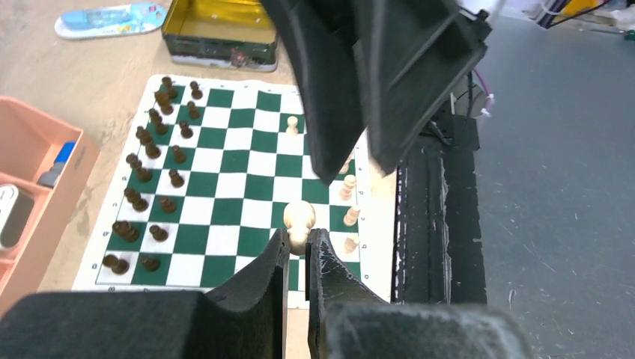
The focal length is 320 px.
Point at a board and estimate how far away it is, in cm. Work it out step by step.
Location: (245, 171)
Edges: (111, 182), (370, 188)
Size in the image = √((370 - 111)² + (188 - 182)²) = 259 px
True size ≈ 33.5 cm
Distance from the camera = focal length · true size / size in the image = 320 · 33.5 / 259 = 41.4 cm
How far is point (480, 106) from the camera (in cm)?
52.9
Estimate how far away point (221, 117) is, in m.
0.47
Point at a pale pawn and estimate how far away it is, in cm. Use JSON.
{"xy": [298, 215], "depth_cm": 15.3}
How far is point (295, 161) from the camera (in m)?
0.45
